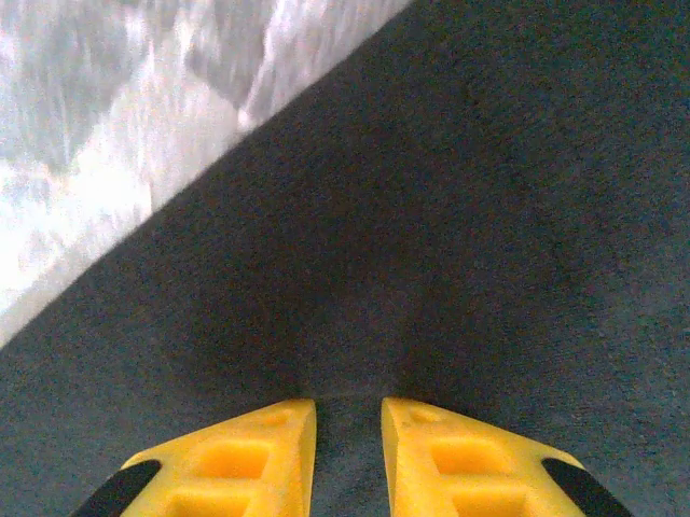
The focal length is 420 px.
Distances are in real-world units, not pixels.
Distance (pixel [114, 94], pixel [252, 344]):
4.9 cm
pixel [252, 344] camera range:
8.3 cm
real distance pixel [171, 365] to pixel [205, 357]:
0.8 cm
distance camera to pixel [226, 227]:
7.2 cm
depth to pixel [171, 365]:
8.8 cm
foreground pick, pixel [114, 94] vs pixel [205, 357]:
pixel [114, 94]
